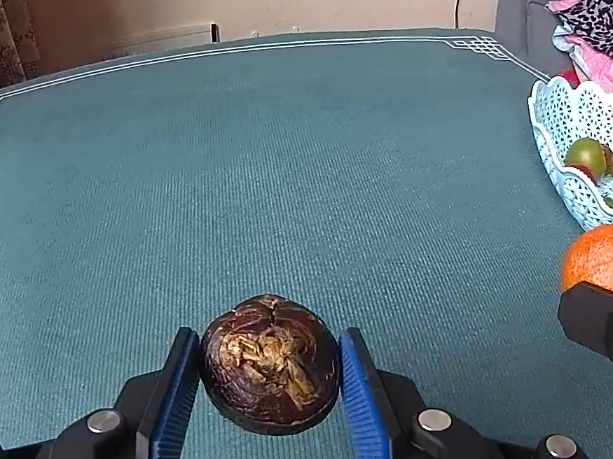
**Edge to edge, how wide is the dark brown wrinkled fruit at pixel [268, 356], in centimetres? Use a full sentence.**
A grasp on the dark brown wrinkled fruit at pixel [268, 356] requires a jaw opening of about 3.6 centimetres.

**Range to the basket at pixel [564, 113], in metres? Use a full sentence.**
From the viewpoint of this photo, the basket at pixel [564, 113] is 0.283 metres away.

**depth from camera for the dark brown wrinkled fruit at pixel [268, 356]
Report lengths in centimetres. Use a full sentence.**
Along the camera's viewing axis, the dark brown wrinkled fruit at pixel [268, 356] is 10.5 centimetres out.

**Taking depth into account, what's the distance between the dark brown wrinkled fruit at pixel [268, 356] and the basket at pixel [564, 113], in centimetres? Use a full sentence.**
A straight line from the dark brown wrinkled fruit at pixel [268, 356] to the basket at pixel [564, 113] would be 32.9 centimetres long.

